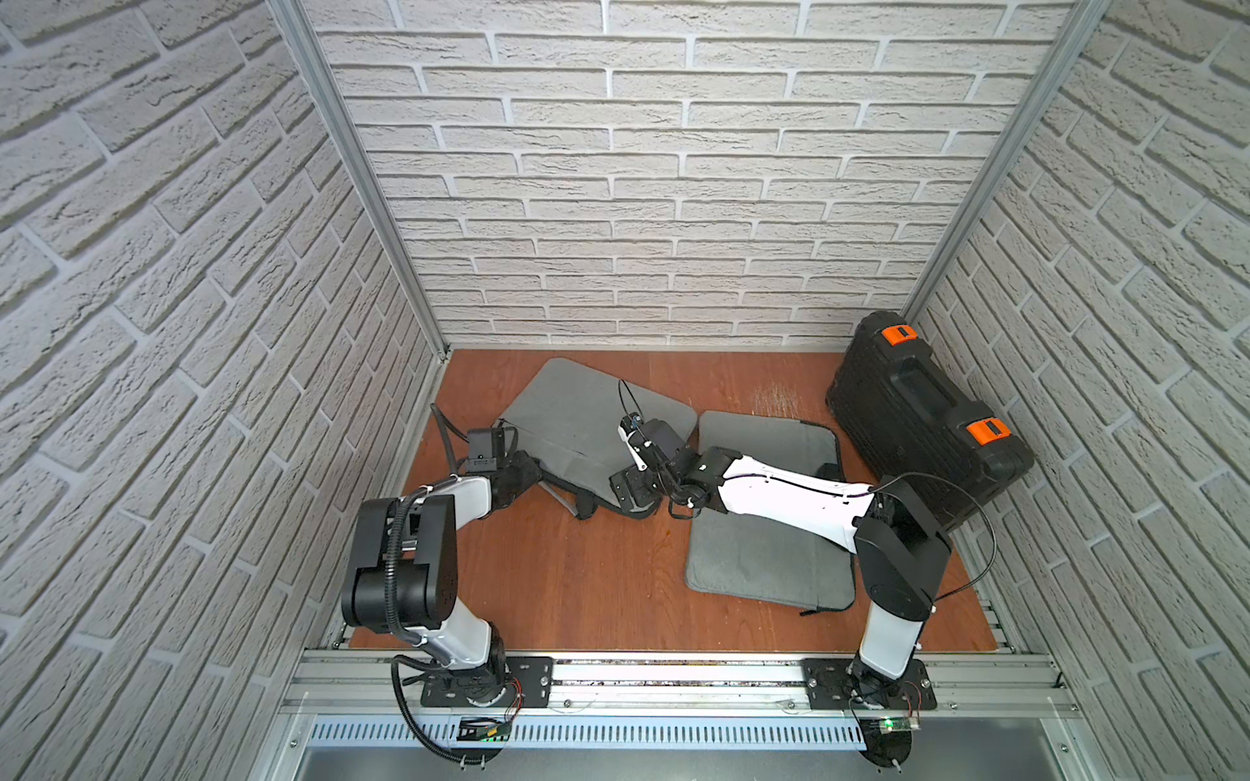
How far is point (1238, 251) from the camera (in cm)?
52.7
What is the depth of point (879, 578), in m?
0.479
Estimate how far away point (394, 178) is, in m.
0.922
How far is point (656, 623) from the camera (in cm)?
81.9
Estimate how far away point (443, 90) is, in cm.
80.7
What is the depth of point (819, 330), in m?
1.237
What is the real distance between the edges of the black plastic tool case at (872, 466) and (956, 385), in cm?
24.1
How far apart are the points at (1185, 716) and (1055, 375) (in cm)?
46.8
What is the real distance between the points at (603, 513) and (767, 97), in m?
0.814
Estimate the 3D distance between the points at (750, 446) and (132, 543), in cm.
93.2
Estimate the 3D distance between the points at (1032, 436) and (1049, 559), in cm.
20.4
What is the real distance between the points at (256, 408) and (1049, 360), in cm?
122.9
